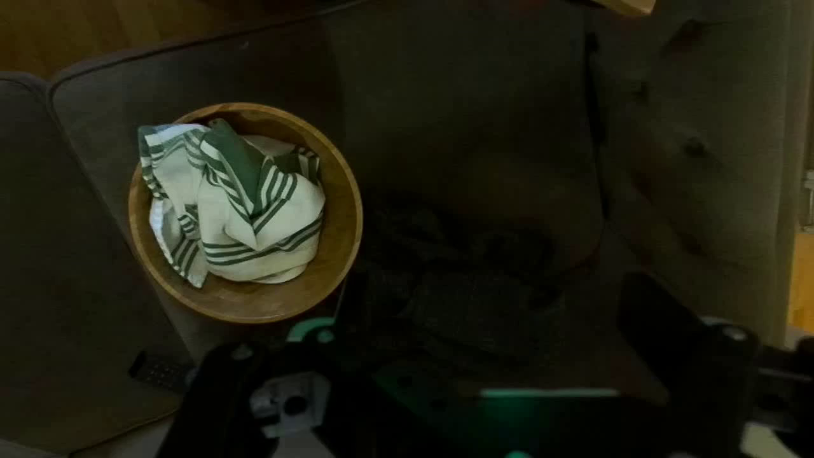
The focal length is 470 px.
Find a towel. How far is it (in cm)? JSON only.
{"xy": [233, 183], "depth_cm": 58.0}
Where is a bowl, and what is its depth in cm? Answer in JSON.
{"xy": [238, 303], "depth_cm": 66.0}
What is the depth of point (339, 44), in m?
0.680
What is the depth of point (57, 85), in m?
0.618
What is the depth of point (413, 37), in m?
0.702
